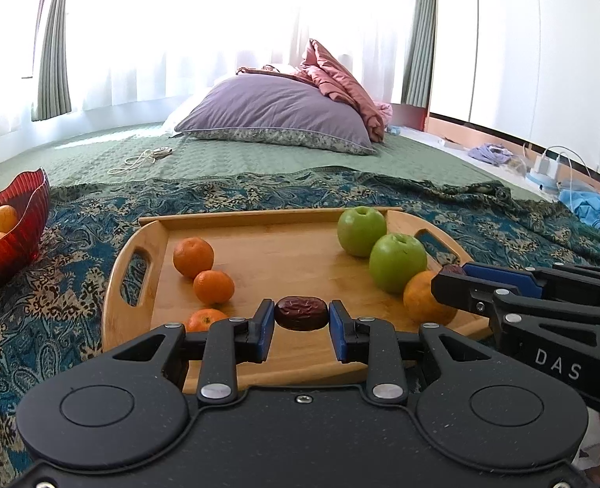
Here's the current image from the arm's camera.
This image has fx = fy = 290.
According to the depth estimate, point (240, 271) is 29.3 cm from the camera.
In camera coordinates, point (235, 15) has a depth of 117.8 cm.
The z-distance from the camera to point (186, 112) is 94.2 cm.
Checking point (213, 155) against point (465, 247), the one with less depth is point (465, 247).
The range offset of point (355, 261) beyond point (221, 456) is 27.9 cm.
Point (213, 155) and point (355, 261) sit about 57.5 cm from each other.
